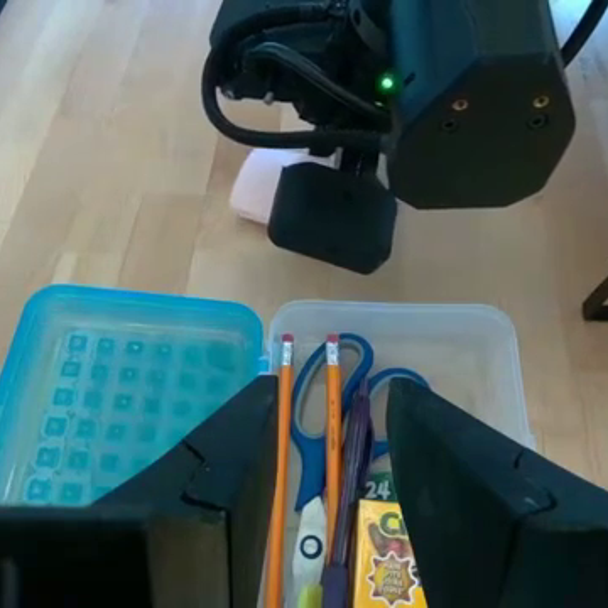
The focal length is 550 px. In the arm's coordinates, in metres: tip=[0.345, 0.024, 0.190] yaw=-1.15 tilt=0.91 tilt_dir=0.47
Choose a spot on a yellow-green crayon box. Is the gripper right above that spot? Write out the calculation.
Yellow-green crayon box: pixel (382, 549)
Spot straight below the gripper: (331, 547)
Offset right in the image ≈ 0.022 m
Offset up in the image ≈ -0.002 m
Image right, in the arm's axes = (cos(yaw), sin(yaw)) = (cos(-1.15), sin(-1.15)) = (0.408, -0.913)
Image up, in the arm's axes = (-sin(yaw), cos(yaw)) = (0.913, 0.408)
Move = offset right × image right + offset up × image up = 0.022 × (0.408, -0.913) + (-0.002) × (0.913, 0.408) = (0.007, -0.021) m
Goal = tip + move = (0.345, 0.024) + (0.007, -0.021) = (0.352, 0.003) m
Length of the move = √(0.007² + (-0.021)²) = 0.022 m
Lined up (within 0.02 m)? 0.022 ≥ 0.02, so no
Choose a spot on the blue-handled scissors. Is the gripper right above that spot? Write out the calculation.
Blue-handled scissors: pixel (352, 365)
Spot straight below the gripper: (331, 547)
Offset right in the image ≈ 0.015 m
Offset up in the image ≈ 0.100 m
Image right, in the arm's axes = (cos(yaw), sin(yaw)) = (cos(-1.15), sin(-1.15)) = (0.408, -0.913)
Image up, in the arm's axes = (-sin(yaw), cos(yaw)) = (0.913, 0.408)
Move = offset right × image right + offset up × image up = 0.015 × (0.408, -0.913) + 0.100 × (0.913, 0.408) = (0.097, 0.027) m
Goal = tip + move = (0.345, 0.024) + (0.097, 0.027) = (0.442, 0.051) m
Length of the move = √(0.097² + 0.027²) = 0.101 m
Lined up (within 0.02 m)? 0.101 ≥ 0.02, so no
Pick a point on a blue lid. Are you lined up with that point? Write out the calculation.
Blue lid: pixel (120, 397)
Spot straight below the gripper: (331, 547)
Offset right in the image ≈ -0.118 m
Offset up in the image ≈ 0.082 m
Image right, in the arm's axes = (cos(yaw), sin(yaw)) = (cos(-1.15), sin(-1.15)) = (0.408, -0.913)
Image up, in the arm's axes = (-sin(yaw), cos(yaw)) = (0.913, 0.408)
Move = offset right × image right + offset up × image up = -0.118 × (0.408, -0.913) + 0.082 × (0.913, 0.408) = (0.027, 0.141) m
Goal = tip + move = (0.345, 0.024) + (0.027, 0.141) = (0.372, 0.165) m
Length of the move = √(0.027² + 0.141²) = 0.144 m
Lined up (within 0.02 m)? 0.144 ≥ 0.02, so no
